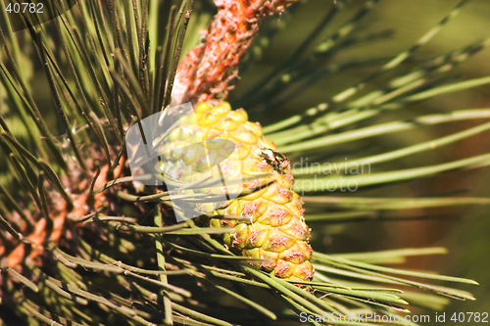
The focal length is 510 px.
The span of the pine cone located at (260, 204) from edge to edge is 2.5 centimetres.
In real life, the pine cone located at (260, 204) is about 5.2 centimetres long.
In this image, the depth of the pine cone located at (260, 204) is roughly 12.6 centimetres.
